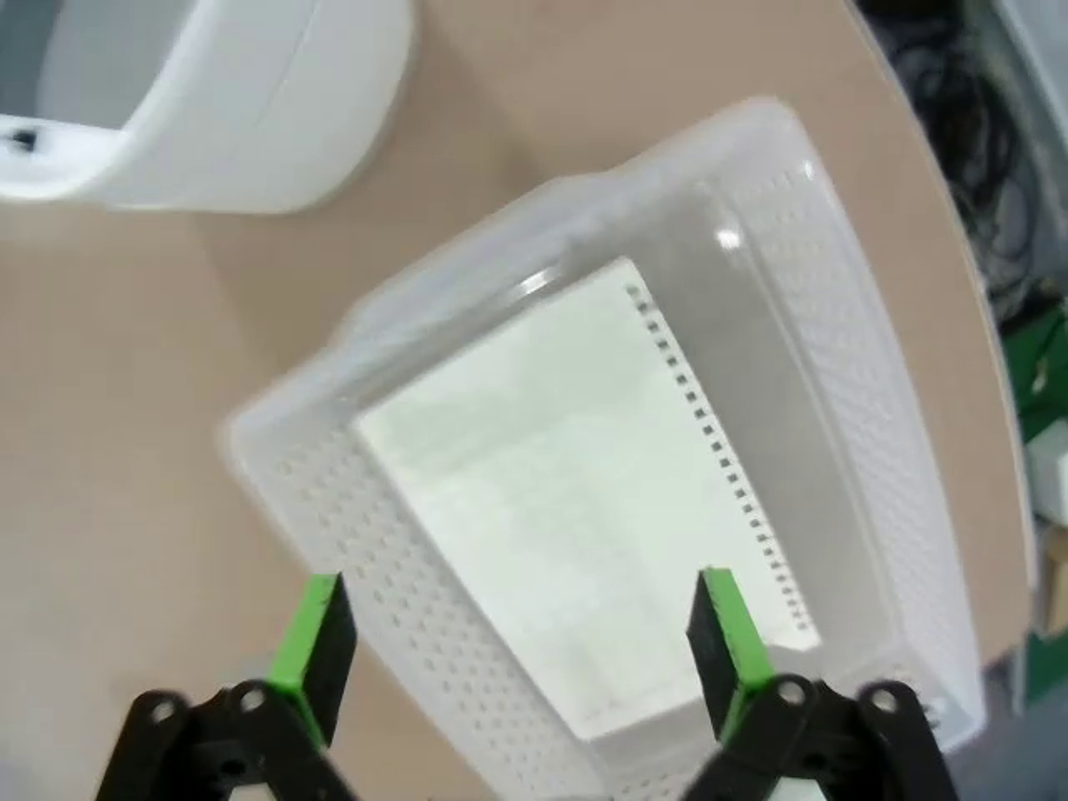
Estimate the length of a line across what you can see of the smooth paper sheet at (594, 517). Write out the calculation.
Real size ≈ 13.8 cm
Edges: (464, 589), (729, 444)
Apparent size = √((729 − 464)² + (589 − 444)²) = 302 px
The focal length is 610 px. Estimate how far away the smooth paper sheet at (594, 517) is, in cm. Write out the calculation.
Depth = focal length × real size ÷ apparent size = 610 × 13.8 ÷ 302 = 27.9 cm
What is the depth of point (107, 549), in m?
0.29
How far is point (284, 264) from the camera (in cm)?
24.7
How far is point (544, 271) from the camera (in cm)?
23.7
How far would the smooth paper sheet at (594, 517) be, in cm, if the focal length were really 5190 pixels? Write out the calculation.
Depth = focal length × real size ÷ apparent size = 5190 × 13.8 ÷ 302 = 237.2 cm
